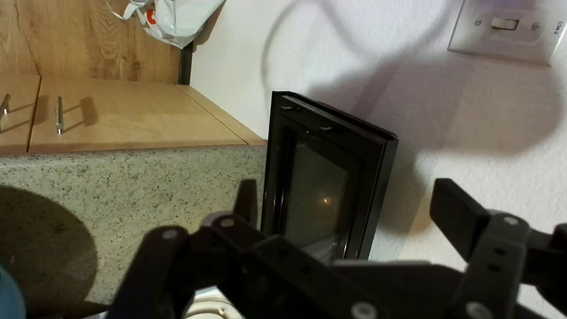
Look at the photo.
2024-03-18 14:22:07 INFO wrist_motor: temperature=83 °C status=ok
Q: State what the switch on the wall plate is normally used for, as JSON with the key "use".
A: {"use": "turning a light or other electrical device on and off"}
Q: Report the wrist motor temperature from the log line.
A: The wrist motor temperature was 83 °C.
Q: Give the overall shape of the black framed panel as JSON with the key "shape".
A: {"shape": "rectangular"}
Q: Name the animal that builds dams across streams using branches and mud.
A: The beaver builds dams across streams using branches and mud.
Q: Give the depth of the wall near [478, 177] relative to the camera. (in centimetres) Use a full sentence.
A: The camera depth at the wall near [478, 177] is 39.2 centimeters.
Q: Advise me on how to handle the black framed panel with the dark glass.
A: Grip it firmly by its frame and set it down gently, since the glass could crack.
